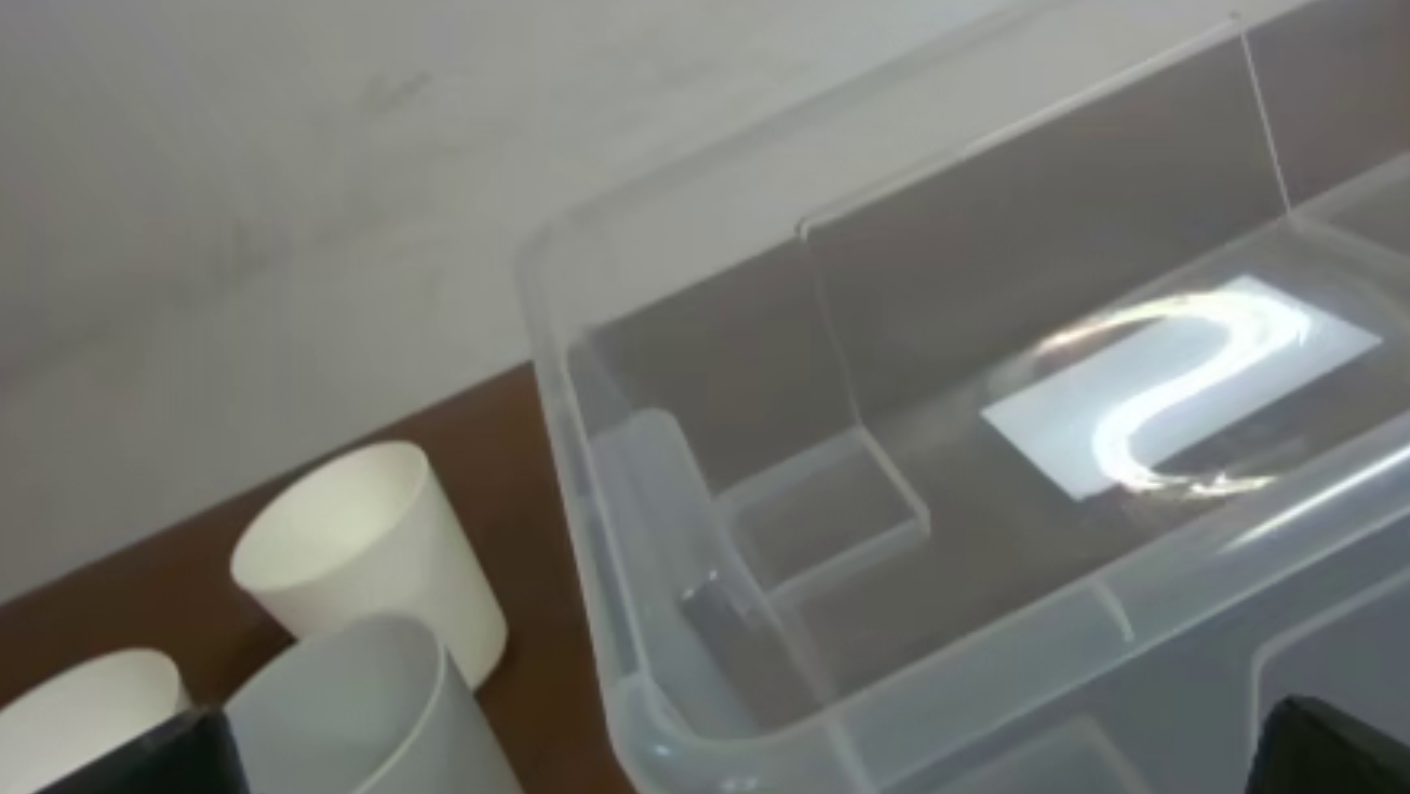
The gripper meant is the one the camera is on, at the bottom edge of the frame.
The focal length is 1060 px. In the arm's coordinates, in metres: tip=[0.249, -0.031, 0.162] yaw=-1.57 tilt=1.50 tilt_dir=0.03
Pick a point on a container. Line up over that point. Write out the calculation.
Container: pixel (1184, 452)
Going straight down, the gripper lands: below the picture
Offset right in the picture ≈ 0.091 m
Offset up in the picture ≈ 0.232 m
Picture right, in the arm's axes = (cos(yaw), sin(yaw)) = (cos(-1.57), sin(-1.57)) = (0.001, -1.000)
Picture up, in the arm's axes = (-sin(yaw), cos(yaw)) = (1.000, 0.001)
Move = offset right × picture right + offset up × picture up = 0.091 × (0.001, -1.000) + 0.232 × (1.000, 0.001) = (0.232, -0.091) m
Target = tip + move = (0.249, -0.031) + (0.232, -0.091) = (0.481, -0.122) m
Distance to move = √(0.232² + (-0.091)²) = 0.249 m
Lined up before moving (within 0.02 m)? 0.249 ≥ 0.02, so no
